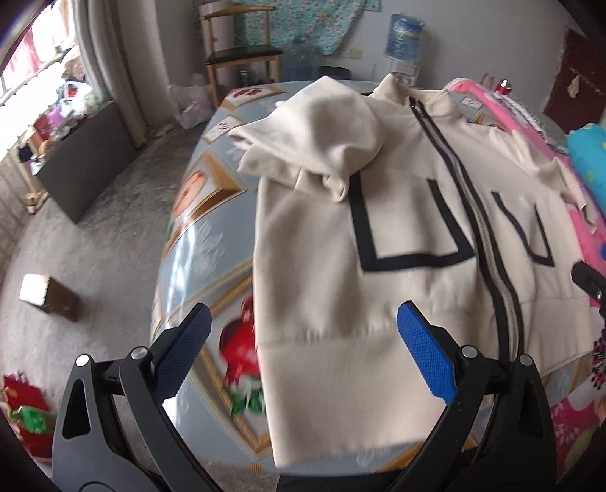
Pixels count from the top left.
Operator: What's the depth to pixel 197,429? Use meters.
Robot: It's roughly 0.127 m from the lens.
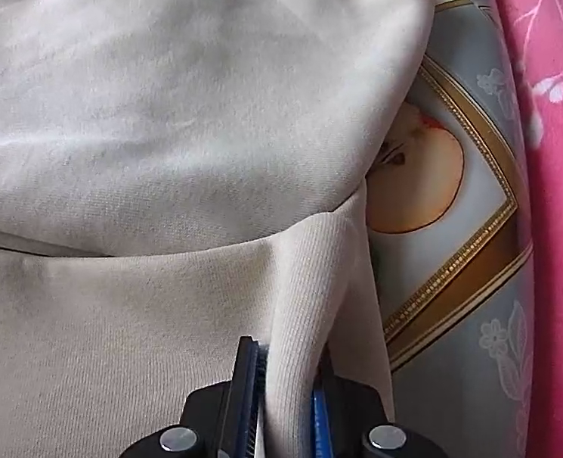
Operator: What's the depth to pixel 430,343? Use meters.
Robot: It's roughly 0.157 m from the lens.
